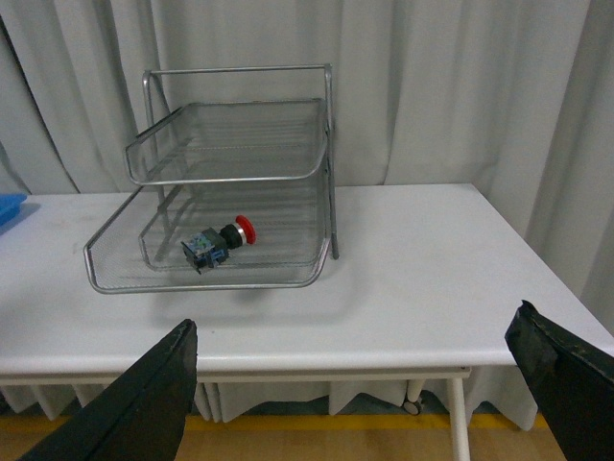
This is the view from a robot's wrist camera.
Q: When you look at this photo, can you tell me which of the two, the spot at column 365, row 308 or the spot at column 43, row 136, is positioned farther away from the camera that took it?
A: the spot at column 43, row 136
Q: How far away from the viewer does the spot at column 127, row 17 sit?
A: 0.616 metres
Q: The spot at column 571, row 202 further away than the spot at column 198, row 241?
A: yes
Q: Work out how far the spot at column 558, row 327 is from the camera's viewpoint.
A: 0.086 metres
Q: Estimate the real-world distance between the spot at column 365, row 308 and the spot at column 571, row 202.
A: 0.530 metres
